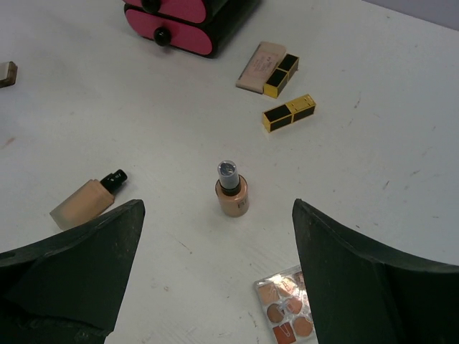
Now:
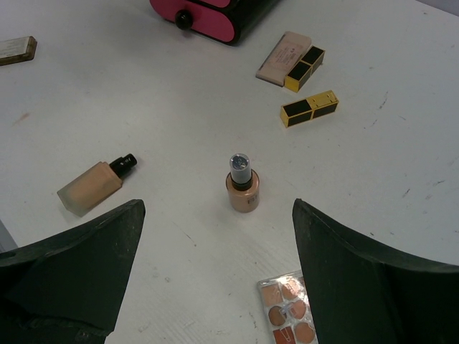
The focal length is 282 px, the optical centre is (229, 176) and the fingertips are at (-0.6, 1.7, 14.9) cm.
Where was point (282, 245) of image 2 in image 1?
[274, 245]
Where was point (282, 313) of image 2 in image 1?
[280, 310]
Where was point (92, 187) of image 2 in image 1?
[84, 205]
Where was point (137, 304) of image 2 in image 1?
[138, 316]
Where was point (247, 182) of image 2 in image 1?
[236, 187]
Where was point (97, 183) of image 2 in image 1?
[89, 201]
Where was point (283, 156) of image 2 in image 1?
[268, 160]
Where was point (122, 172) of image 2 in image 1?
[113, 188]
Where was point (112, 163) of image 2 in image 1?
[103, 179]
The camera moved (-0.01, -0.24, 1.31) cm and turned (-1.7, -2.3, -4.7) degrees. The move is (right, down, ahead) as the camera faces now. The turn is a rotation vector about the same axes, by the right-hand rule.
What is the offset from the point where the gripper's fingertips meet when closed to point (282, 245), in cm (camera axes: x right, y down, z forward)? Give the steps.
Same point in image 1: (274, 245)
Lens distortion: small
Without the rotation = (274, 245) rotated by (1.7, 2.3, 4.7) degrees = (280, 241)
Disparity in y = 241 − 245 = -4 px, too small to triangulate
Depth by eye ≈ 31.8 cm
Right of the camera = (x − centre x) × depth ÷ focal length = (282 − 229) × 31.8 ÷ 282 = 6.0 cm
Down from the camera = (y − centre y) × depth ÷ focal length = (245 − 176) × 31.8 ÷ 282 = 7.8 cm
From the fingertips = (right, down, depth) − fingertips = (6.0, 7.8, 31.8) − (-0.6, 1.7, 14.9) = (6.6, 6.1, 16.9) cm
Between the fingers? no
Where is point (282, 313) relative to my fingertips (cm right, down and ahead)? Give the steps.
Same point in image 1: (280, 310)
Lens distortion: small
Without the rotation = (280, 310) rotated by (1.7, 2.3, 4.7) degrees = (280, 305)
Disparity in y = 305 − 313 = -8 px, too small to triangulate
Depth by eye ≈ 28.2 cm
Right of the camera ≈ 5.4 cm
Down from the camera ≈ 13.9 cm
From the fingertips = (right, down, depth) − fingertips = (5.4, 13.9, 28.2) − (-0.6, 1.7, 14.9) = (6.0, 12.2, 13.3) cm
Between the fingers? no
